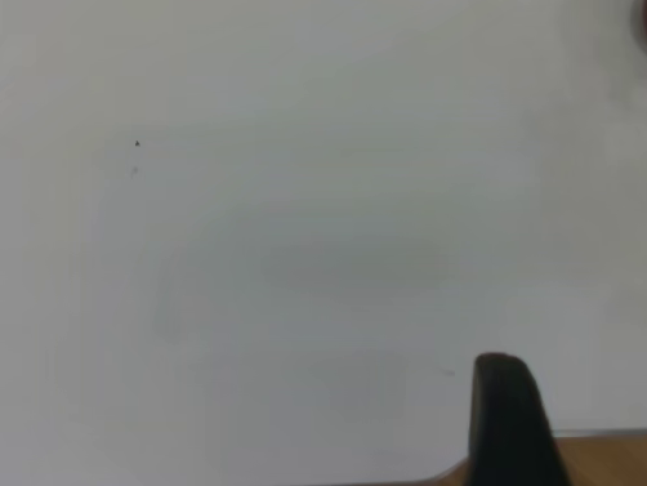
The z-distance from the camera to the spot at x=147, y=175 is 54.7cm.
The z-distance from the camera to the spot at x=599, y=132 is 54.0cm.
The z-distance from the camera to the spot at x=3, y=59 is 59.4cm.
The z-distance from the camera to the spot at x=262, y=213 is 53.0cm.
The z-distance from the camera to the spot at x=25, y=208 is 54.2cm.
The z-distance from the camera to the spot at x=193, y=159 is 55.0cm.
